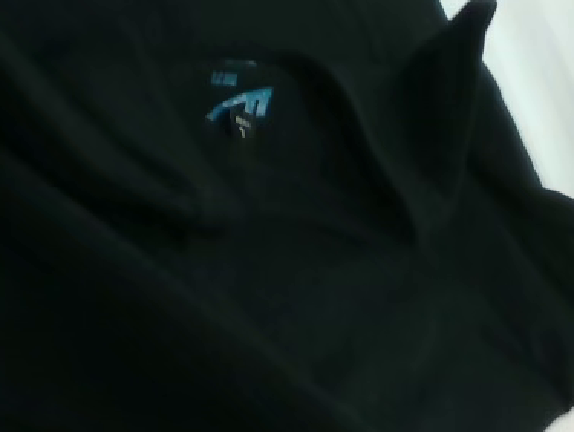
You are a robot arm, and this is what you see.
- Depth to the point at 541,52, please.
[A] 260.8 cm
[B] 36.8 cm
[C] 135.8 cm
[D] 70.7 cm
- [D] 70.7 cm
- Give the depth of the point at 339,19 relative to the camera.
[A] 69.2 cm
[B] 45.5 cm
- [B] 45.5 cm
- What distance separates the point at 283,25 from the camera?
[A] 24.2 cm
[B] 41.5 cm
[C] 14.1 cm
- [B] 41.5 cm
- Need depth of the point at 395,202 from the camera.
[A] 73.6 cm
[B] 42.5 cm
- [B] 42.5 cm
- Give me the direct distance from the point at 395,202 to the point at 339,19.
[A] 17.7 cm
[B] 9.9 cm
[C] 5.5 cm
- [B] 9.9 cm
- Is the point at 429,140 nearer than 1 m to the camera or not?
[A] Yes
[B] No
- [A] Yes
